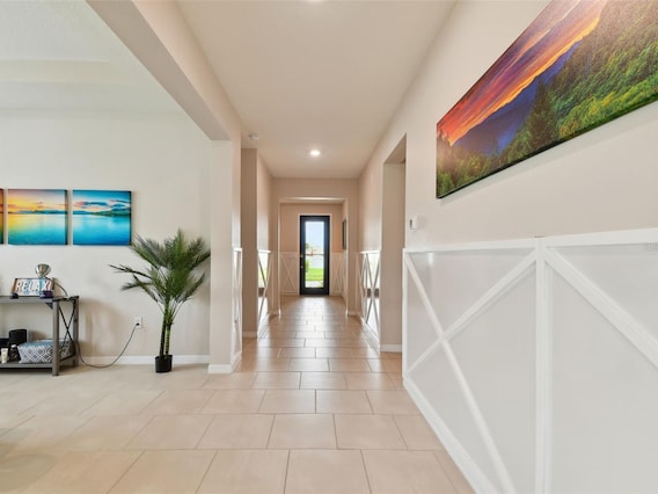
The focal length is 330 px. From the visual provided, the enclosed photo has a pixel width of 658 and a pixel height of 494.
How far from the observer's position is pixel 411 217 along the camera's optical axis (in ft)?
9.35

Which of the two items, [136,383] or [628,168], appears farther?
[136,383]

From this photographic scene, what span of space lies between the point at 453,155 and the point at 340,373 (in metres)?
2.25

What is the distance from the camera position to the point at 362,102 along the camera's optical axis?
330 centimetres

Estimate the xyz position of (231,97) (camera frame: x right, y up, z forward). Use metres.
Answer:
(-0.95, 1.43, 3.15)

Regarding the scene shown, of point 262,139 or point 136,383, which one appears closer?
point 136,383

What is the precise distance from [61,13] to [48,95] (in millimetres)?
1300

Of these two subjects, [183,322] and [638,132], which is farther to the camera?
[183,322]

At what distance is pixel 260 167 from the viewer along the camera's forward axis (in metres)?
5.00

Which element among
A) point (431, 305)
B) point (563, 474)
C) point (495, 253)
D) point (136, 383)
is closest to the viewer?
point (563, 474)

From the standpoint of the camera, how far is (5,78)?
9.07ft

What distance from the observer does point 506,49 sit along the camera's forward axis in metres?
1.49

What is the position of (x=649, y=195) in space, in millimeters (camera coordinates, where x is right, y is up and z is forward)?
(798, 129, 870)

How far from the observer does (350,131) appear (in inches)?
160

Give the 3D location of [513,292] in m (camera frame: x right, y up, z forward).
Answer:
(0.76, -0.19, 1.42)

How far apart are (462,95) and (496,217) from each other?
2.62 ft

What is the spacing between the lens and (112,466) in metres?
1.78

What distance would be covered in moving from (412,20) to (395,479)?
269 cm

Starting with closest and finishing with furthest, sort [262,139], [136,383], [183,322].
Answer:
[136,383] → [183,322] → [262,139]

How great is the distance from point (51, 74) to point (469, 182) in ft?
11.6

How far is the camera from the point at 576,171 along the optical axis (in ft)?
3.61

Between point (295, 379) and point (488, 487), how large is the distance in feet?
5.94

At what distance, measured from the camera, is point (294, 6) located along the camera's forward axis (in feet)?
6.55
